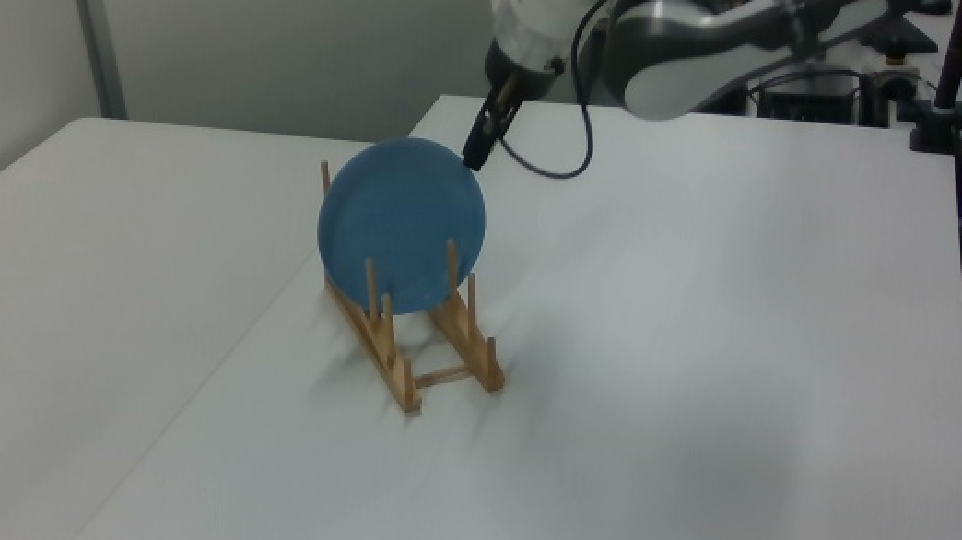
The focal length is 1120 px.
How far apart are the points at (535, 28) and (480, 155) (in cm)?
17.7
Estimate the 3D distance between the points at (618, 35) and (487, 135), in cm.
20.6
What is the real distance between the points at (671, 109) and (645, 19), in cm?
7.8
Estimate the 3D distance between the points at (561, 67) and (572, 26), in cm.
4.6
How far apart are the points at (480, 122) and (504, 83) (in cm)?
4.4
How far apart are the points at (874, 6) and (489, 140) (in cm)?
38.0
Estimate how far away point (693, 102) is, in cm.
94.7
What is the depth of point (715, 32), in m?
0.902
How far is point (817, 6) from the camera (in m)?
0.866
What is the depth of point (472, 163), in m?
1.208
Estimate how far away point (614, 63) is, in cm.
94.2
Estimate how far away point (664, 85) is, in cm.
92.9
